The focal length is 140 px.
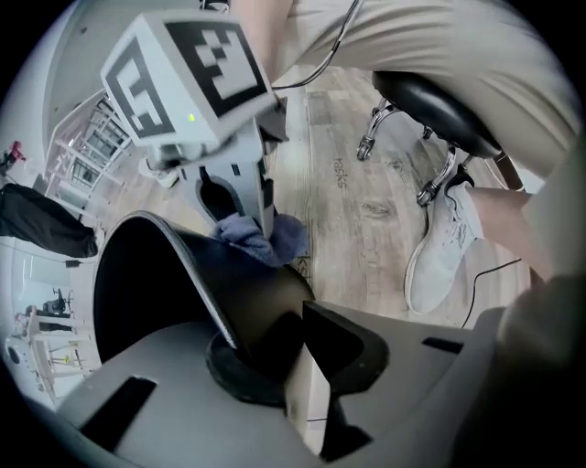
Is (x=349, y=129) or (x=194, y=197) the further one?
(x=349, y=129)

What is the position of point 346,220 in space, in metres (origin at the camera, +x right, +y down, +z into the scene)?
(0.115, -0.028, 0.292)

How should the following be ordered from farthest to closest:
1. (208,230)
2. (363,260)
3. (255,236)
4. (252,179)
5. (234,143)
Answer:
(208,230), (363,260), (255,236), (252,179), (234,143)

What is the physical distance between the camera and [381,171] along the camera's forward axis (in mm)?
315

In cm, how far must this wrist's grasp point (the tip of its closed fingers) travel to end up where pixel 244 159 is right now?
11.5

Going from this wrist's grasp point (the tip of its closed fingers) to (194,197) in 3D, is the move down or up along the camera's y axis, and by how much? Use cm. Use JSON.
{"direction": "up", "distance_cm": 9.1}

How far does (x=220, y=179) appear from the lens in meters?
0.104

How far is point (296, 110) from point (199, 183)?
0.584 metres

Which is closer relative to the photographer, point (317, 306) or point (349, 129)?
point (317, 306)

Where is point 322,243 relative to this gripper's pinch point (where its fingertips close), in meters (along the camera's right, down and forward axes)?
(0.052, -0.032, 0.176)

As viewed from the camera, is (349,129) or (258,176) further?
(349,129)

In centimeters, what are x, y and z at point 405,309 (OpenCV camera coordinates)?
(22.6, 15.6, 21.6)

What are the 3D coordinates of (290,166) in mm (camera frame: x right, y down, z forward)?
(-10, -186, 361)

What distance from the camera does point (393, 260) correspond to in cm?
25.0

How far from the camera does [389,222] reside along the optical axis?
0.900 ft

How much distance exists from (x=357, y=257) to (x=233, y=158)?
269 millimetres

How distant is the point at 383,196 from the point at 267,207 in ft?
0.976

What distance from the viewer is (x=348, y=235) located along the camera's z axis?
0.925 feet

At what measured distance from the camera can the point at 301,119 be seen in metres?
0.429

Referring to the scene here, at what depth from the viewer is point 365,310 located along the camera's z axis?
0.232 metres

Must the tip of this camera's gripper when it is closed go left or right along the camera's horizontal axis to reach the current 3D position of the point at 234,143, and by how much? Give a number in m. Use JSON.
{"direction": "left", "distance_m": 0.047}

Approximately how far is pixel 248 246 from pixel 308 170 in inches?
11.86

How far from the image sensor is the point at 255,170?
0.302 ft

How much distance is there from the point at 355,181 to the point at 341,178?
0.037m

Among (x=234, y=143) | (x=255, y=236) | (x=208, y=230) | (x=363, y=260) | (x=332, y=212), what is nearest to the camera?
(x=234, y=143)

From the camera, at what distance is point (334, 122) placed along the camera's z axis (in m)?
0.402

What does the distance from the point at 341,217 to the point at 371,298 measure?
18.1cm
